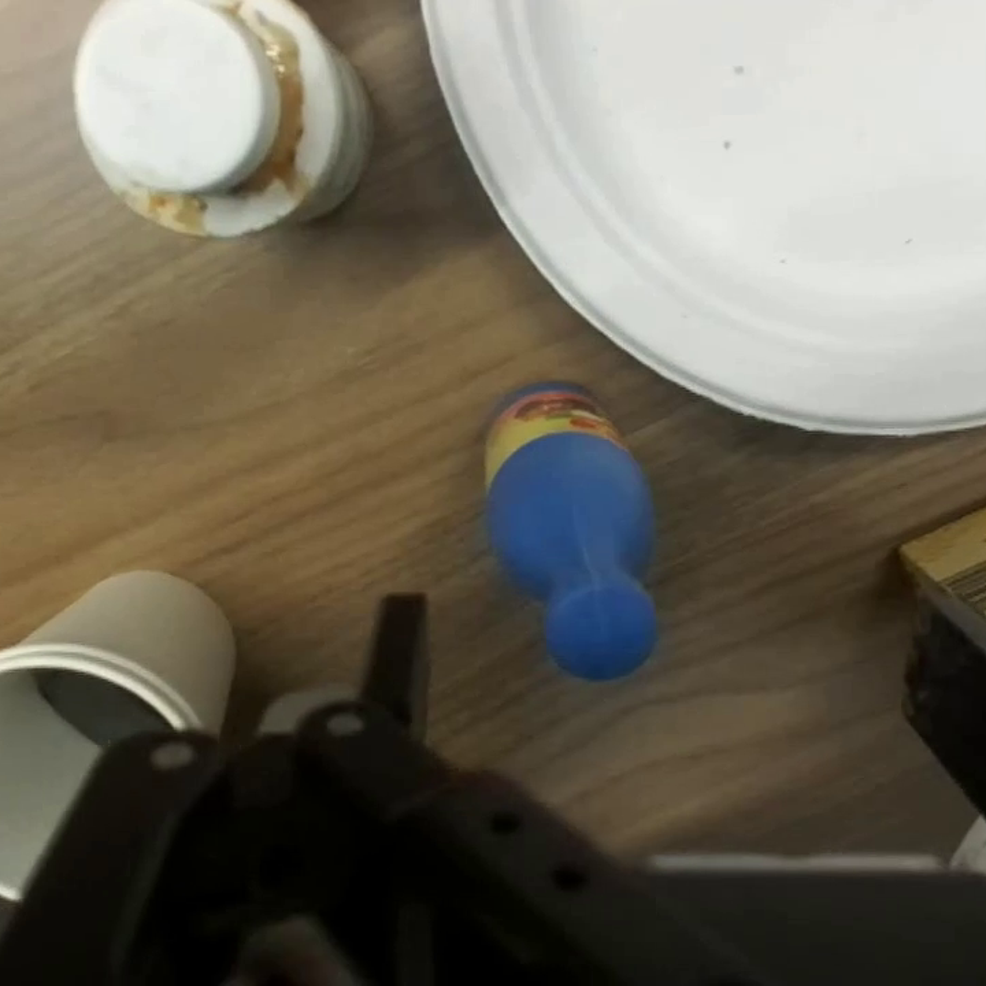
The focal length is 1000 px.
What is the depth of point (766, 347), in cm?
23.0
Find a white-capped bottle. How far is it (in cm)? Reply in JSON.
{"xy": [221, 115], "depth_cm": 14.0}
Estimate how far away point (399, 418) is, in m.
0.252
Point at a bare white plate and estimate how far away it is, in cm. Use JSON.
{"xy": [837, 207], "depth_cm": 23.6}
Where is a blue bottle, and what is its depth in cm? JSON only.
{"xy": [570, 521], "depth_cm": 17.0}
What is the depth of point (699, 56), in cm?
22.6
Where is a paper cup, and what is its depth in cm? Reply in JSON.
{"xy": [69, 726], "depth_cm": 25.8}
